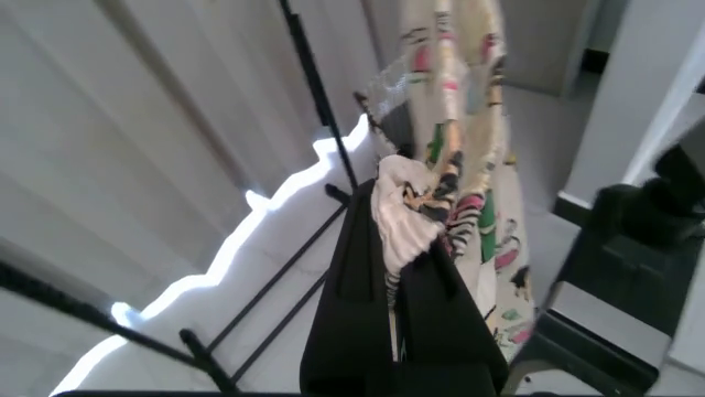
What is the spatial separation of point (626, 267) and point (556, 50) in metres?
1.157

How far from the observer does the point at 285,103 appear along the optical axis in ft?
4.310

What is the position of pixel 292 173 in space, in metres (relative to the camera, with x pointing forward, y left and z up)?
(1.478, 0.234, 0.109)

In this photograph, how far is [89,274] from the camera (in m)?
1.071

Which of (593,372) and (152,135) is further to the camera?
(152,135)

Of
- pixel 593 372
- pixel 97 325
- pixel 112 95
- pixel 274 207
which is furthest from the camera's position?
pixel 274 207

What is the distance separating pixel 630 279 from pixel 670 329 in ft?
0.231

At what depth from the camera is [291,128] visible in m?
1.374

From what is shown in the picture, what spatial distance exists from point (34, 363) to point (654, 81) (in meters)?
1.746

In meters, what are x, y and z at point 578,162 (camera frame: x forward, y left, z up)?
(0.951, -0.613, 0.100)

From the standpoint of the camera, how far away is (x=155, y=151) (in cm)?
105.5

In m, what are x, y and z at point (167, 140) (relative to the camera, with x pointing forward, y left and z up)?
(1.071, 0.544, 0.179)

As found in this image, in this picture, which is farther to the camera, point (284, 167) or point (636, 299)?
point (284, 167)

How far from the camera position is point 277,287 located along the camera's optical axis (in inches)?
47.85

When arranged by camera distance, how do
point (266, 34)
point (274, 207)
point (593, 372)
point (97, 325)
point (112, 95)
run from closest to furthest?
point (593, 372)
point (97, 325)
point (112, 95)
point (266, 34)
point (274, 207)

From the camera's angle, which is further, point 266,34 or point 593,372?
point 266,34

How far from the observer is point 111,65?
0.889 m

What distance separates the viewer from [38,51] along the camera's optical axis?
0.780m

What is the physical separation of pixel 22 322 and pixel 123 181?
478mm

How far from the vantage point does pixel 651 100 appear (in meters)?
0.723

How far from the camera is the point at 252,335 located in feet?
3.710

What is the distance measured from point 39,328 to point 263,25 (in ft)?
3.692

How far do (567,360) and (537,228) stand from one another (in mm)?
722
